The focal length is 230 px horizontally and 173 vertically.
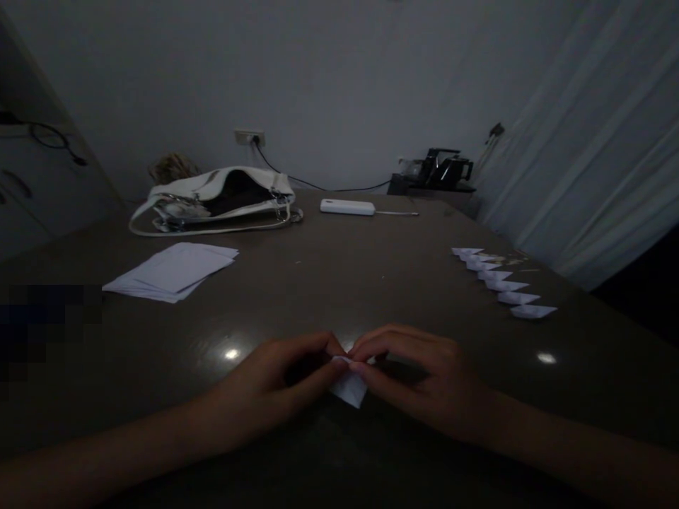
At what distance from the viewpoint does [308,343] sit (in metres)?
0.174

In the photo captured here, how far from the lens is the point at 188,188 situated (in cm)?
50.4

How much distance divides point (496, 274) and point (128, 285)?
0.551 meters

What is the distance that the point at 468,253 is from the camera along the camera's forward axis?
18.06 inches

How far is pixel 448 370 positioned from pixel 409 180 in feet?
4.524

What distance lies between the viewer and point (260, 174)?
51.9 cm

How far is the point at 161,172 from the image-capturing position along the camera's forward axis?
1166 millimetres

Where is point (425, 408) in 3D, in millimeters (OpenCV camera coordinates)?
(57, 138, 151)

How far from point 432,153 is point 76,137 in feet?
5.353

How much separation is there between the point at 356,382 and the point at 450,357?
0.078m

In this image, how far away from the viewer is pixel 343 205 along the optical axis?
2.026ft

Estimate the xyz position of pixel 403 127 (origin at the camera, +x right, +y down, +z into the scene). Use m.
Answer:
(0.364, -0.966, 1.306)

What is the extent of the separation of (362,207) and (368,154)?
1017 mm

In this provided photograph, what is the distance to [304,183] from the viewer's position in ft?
4.801

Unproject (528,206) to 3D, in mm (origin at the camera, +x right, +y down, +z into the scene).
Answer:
(932, -317, 1142)

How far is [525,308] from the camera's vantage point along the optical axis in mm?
312

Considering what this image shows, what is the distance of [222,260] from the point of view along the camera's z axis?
0.352m

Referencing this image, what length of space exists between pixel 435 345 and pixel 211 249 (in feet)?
1.264
